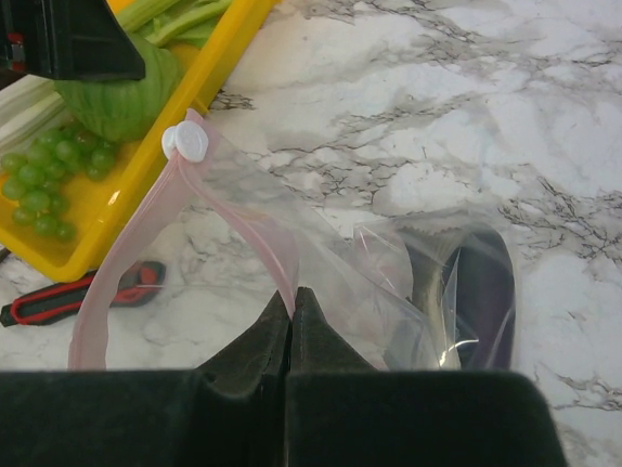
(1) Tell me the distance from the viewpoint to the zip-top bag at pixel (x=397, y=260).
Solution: It's about 35.5 cm away.
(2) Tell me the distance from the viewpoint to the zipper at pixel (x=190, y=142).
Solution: It's about 15.6 cm away.
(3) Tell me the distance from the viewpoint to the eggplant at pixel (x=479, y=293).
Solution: It's about 34.1 cm away.
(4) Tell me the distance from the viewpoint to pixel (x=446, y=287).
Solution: It's about 34.5 cm away.
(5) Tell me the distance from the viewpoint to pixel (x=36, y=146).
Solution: It's about 37.0 cm away.
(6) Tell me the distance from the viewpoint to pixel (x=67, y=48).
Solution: It's about 24.5 cm away.
